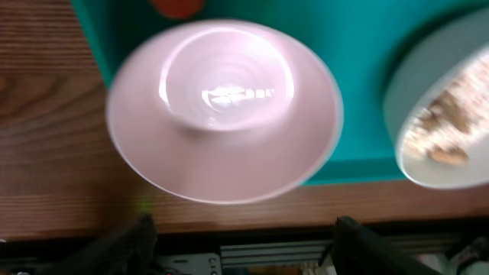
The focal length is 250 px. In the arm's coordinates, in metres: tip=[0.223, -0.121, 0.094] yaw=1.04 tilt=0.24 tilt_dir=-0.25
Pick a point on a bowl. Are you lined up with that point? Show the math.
Bowl: at (225, 104)
Going straight down, the gripper lands at: (234, 96)
Gap right in the image ≈ -0.007 m
Gap up in the image ≈ -0.006 m
Image right, in the arm's axes = (cos(yaw), sin(yaw)) = (cos(1.04), sin(1.04)) = (0.506, 0.862)
Image up, in the arm's axes = (-sin(yaw), cos(yaw)) = (-0.862, 0.506)
Move = gap right × image right + gap up × image up = -0.007 × (0.506, 0.862) + (-0.006) × (-0.862, 0.506) = (0.002, -0.009) m
Goal = tip + move = (0.223, -0.121) + (0.002, -0.009) = (0.225, -0.130) m
Length of the move = √(0.002² + (-0.009)²) = 0.009 m
Lined up (within 0.02 m)? 0.009 < 0.02, so yes
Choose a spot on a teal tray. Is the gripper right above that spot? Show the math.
Teal tray: at (361, 33)
Going straight down, the gripper lands at: (234, 96)
Gap right in the image ≈ 0.077 m
Gap up in the image ≈ 0.041 m
Image right, in the arm's axes = (cos(yaw), sin(yaw)) = (cos(1.04), sin(1.04)) = (0.506, 0.862)
Image up, in the arm's axes = (-sin(yaw), cos(yaw)) = (-0.862, 0.506)
Move = gap right × image right + gap up × image up = 0.077 × (0.506, 0.862) + 0.041 × (-0.862, 0.506) = (0.004, 0.087) m
Goal = tip + move = (0.223, -0.121) + (0.004, 0.087) = (0.227, -0.034) m
Length of the move = √(0.004² + 0.087²) = 0.087 m
Lined up (within 0.02 m)? 0.087 ≥ 0.02, so no
